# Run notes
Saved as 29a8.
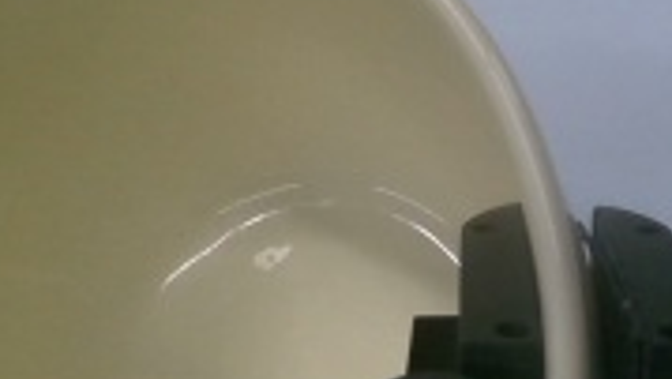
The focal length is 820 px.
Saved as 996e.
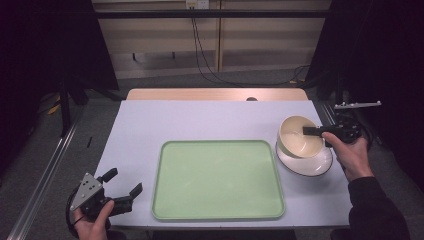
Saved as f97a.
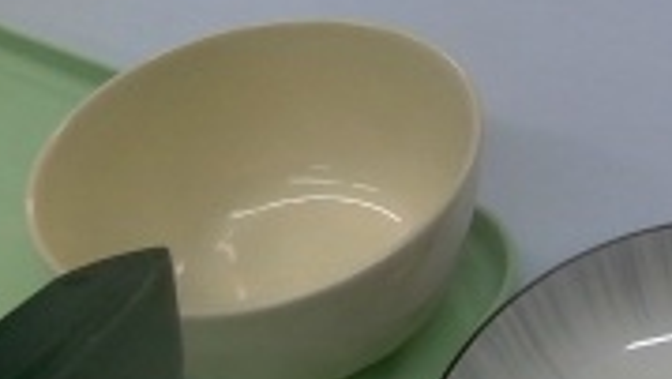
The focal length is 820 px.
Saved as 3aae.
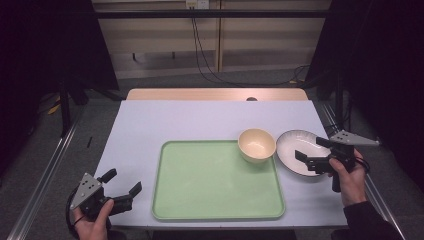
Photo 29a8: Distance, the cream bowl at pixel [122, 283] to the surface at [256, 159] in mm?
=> 40
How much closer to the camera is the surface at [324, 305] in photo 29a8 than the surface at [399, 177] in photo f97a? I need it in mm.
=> 131
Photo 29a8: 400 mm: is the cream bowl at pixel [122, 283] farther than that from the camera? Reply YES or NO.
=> NO
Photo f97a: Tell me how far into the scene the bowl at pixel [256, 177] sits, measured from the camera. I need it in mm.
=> 289
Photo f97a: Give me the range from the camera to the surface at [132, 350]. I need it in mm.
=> 80
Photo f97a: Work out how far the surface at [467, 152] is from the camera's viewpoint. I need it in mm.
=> 203
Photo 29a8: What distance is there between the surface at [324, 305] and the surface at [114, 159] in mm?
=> 52
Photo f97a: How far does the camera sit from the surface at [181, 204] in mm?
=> 275
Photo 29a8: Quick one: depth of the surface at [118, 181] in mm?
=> 167
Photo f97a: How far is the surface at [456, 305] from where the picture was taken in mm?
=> 243
